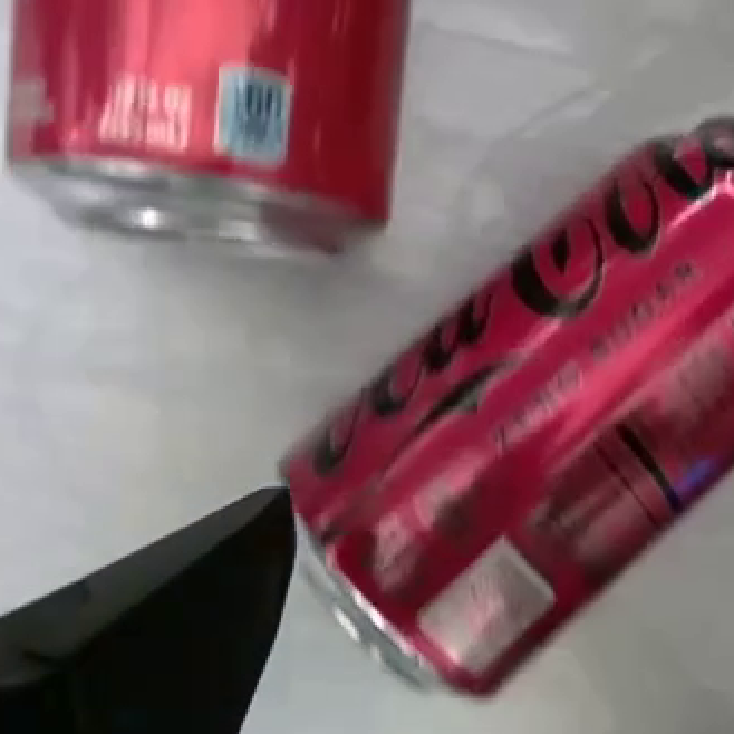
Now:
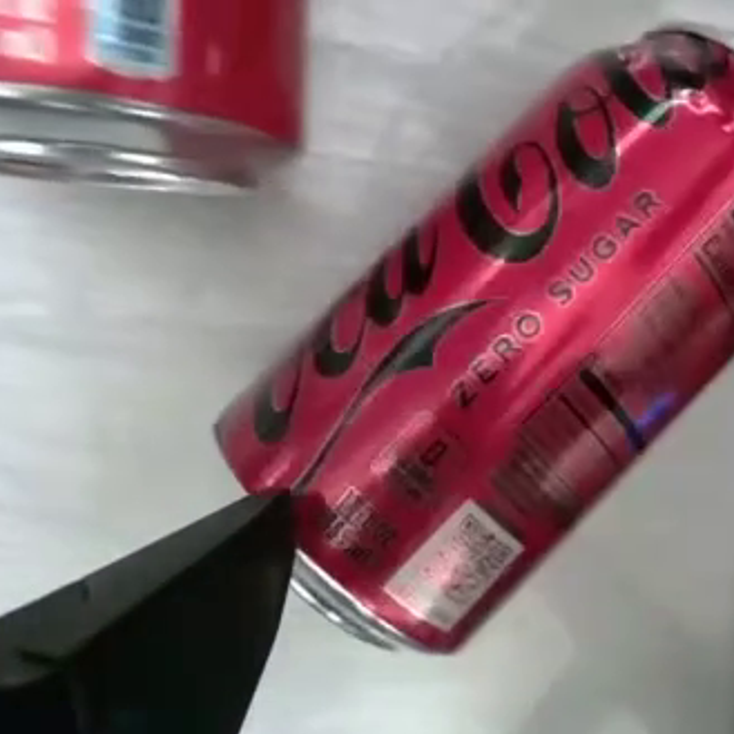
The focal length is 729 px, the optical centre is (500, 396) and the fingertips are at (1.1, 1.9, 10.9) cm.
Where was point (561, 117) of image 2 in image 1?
[611, 195]
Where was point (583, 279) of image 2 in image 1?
[622, 341]
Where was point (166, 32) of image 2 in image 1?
[278, 121]
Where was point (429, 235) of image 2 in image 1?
[484, 295]
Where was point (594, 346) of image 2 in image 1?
[632, 405]
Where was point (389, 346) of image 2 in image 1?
[439, 394]
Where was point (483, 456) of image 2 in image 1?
[519, 501]
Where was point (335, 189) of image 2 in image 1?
[410, 259]
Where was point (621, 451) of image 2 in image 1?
[658, 512]
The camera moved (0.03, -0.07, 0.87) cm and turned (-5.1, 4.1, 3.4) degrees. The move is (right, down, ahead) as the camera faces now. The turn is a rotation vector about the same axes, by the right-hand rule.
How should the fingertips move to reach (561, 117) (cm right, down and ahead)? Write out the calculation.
In image 1: (611, 195)
Lens distortion: too large to triangulate
Depth ≈ 12.1 cm
Right of the camera = (x - centre x) × depth / focal length = (561 - 500) × 12.1 / 729 = 1.0 cm
Down from the camera = (y - centre y) × depth / focal length = (117 - 396) × 12.1 / 729 = -4.6 cm
From the fingertips = (right, down, depth) - fingertips = (1.0, -4.6, 12.1) - (1.1, 1.9, 10.9) = (-0.1, -6.5, 1.2) cm
Between the fingers? no
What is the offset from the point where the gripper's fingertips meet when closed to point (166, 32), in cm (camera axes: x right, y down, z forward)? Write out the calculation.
In image 1: (278, 121)
Lens distortion: small, but the shift is too small to rely on once the turn is undone
Depth ≈ 10.2 cm
Right of the camera = (x - centre x) × depth / focal length = (166 - 500) × 10.2 / 729 = -4.7 cm
Down from the camera = (y - centre y) × depth / focal length = (32 - 396) × 10.2 / 729 = -5.1 cm
From the fingertips = (right, down, depth) - fingertips = (-4.7, -5.1, 10.2) - (1.1, 1.9, 10.9) = (-5.8, -7.0, -0.7) cm
Between the fingers? no
